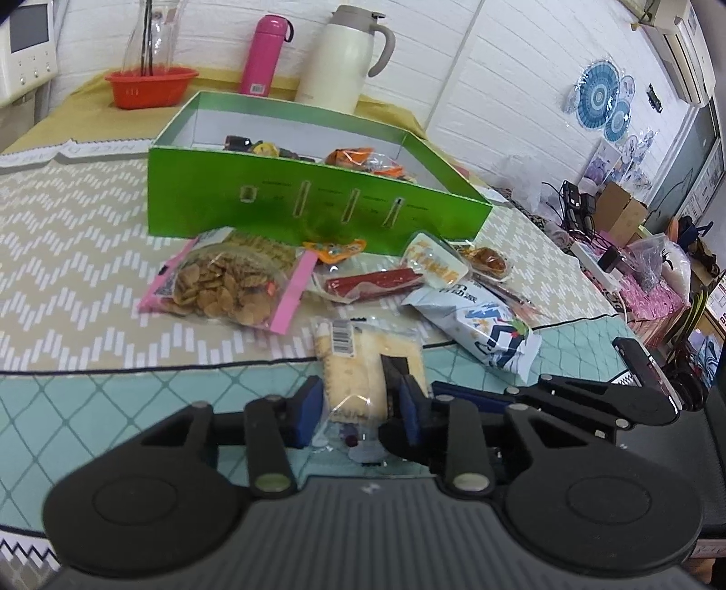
[request] Which is the more faraway one, the spot at pixel x=237, y=282 or the spot at pixel x=586, y=200? Answer in a sentence.
[reply] My answer is the spot at pixel x=586, y=200.
[request] Could you check if the spot at pixel x=325, y=41 is closer to the camera than 800 mm? (yes/no)
[reply] Yes
[request] Compute the depth of the spot at pixel x=598, y=139 in camera coordinates. Answer in a sentence.
[reply] It's roughly 1081 mm from the lens.
[request] Let me check the distance from the spot at pixel x=434, y=112 to the spot at pixel x=237, y=282. Answer in a sentence.
[reply] It's about 831 mm.
[request] Range to the spot at pixel x=434, y=112? Answer in a sentence.
[reply] It's about 796 mm away.
[request] Tell me how far it is between the spot at pixel x=591, y=151 and the spot at pixel x=202, y=362. Tell me briefly.
[reply] Around 1542 mm.
